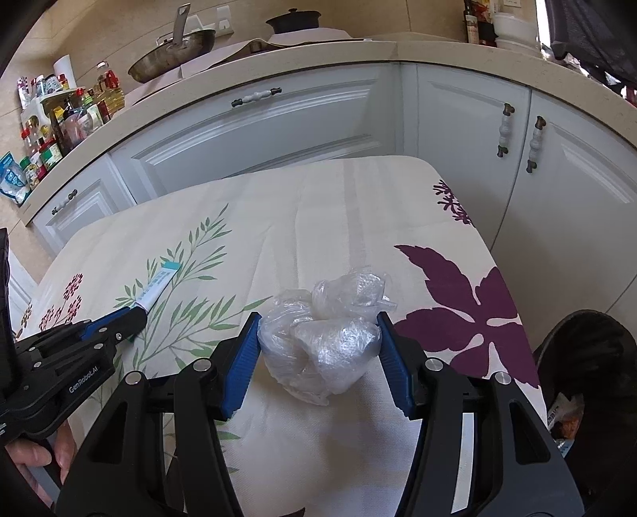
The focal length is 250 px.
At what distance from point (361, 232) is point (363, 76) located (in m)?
0.565

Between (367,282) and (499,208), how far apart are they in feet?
1.784

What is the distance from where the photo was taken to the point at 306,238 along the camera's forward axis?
203mm

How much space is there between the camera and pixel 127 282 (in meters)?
0.206

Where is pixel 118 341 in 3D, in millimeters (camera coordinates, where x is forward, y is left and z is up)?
(124, 145, -61)

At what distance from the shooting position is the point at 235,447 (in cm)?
9.7

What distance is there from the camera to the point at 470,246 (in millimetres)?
167

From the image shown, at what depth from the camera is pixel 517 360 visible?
0.328 ft

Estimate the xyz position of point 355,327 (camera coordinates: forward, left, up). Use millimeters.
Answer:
(97, -15, -29)

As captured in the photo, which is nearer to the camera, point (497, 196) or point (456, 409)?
point (456, 409)

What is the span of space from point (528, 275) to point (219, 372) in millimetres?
629

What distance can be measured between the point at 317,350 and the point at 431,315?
82 millimetres

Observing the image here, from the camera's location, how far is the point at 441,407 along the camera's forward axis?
5.3 centimetres

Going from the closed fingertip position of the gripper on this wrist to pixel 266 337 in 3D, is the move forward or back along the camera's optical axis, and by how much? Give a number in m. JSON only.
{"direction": "back", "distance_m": 0.026}

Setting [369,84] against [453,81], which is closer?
[453,81]

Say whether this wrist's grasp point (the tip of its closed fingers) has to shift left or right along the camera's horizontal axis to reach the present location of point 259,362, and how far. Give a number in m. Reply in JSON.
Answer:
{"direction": "left", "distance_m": 0.036}

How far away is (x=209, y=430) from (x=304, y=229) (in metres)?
0.178

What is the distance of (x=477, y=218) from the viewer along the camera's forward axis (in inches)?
21.37

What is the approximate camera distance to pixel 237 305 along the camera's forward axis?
0.547 ft

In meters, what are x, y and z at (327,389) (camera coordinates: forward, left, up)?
(0.105, -0.004, -0.063)

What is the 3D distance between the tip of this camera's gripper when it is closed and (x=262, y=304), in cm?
5.3

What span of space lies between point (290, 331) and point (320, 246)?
0.327 ft

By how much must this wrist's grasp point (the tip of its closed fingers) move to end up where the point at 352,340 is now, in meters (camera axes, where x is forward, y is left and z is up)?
(-0.035, -0.012, 0.003)

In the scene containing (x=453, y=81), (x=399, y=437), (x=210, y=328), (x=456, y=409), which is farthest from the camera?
(x=453, y=81)

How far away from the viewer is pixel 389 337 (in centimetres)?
9.2

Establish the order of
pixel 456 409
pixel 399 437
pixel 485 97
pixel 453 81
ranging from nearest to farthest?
pixel 456 409 → pixel 399 437 → pixel 485 97 → pixel 453 81
